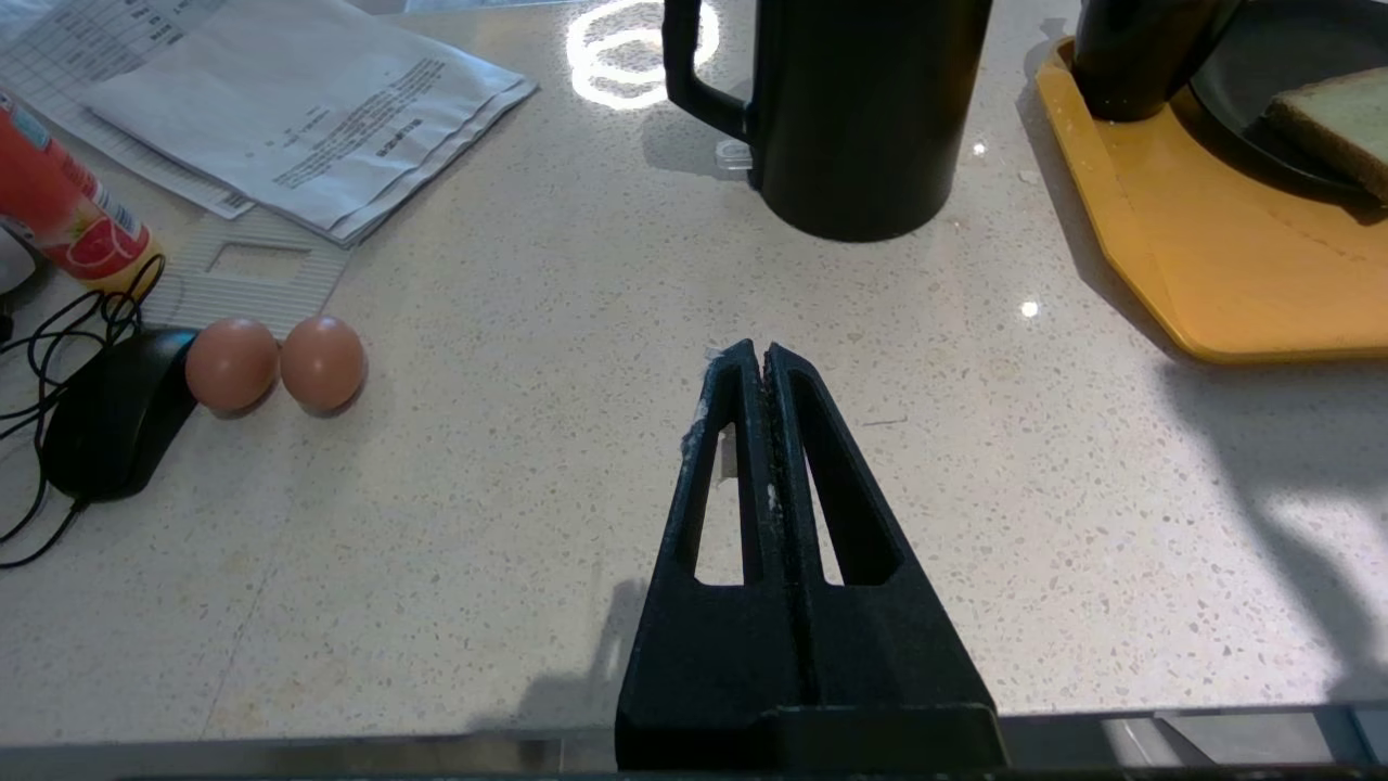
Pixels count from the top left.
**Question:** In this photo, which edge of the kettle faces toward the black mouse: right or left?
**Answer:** left

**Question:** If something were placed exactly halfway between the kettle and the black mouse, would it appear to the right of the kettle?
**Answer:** no

